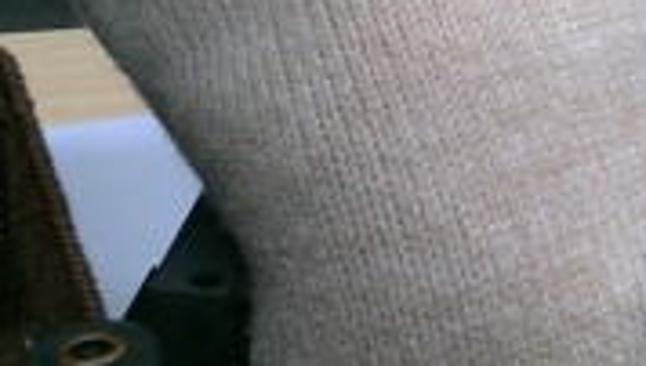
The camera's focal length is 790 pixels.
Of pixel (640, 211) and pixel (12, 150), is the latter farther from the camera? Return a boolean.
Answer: true
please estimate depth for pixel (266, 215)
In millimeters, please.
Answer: ~77 mm
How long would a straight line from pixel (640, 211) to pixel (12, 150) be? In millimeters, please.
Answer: ~250 mm
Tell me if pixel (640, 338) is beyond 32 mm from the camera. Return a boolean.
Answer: true
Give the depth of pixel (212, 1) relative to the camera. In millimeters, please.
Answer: ~74 mm
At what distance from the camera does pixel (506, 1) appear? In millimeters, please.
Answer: ~72 mm
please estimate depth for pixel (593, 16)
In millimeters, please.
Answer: ~75 mm
